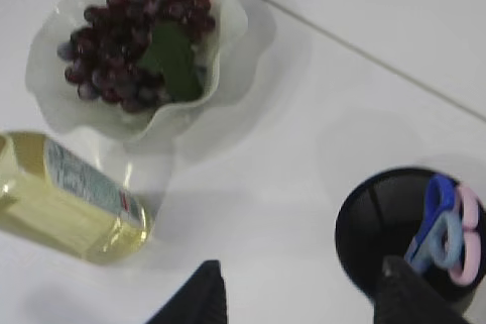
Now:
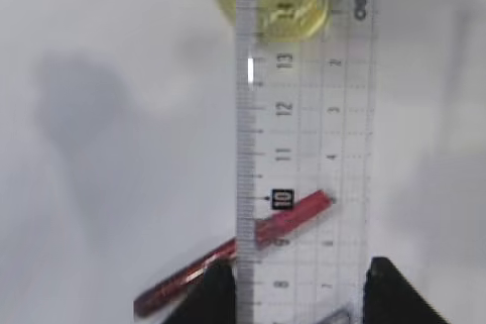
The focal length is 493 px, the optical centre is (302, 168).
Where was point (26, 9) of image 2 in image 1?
out of view
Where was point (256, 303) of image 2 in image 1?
out of view
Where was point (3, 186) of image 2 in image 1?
out of view
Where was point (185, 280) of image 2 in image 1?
out of view
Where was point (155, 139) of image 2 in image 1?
out of view
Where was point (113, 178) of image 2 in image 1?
out of view
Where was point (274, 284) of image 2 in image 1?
out of view
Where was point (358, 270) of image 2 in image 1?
moved
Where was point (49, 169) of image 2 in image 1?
out of view
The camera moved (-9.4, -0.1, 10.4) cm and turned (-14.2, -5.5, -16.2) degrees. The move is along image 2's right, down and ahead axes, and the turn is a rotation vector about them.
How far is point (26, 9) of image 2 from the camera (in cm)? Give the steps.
Same point in image 1: out of view, so can't triangulate
Estimated depth: about 38.9 cm
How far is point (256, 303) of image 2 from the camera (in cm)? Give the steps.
Same point in image 1: out of view, so can't triangulate
Estimated depth: about 11.2 cm
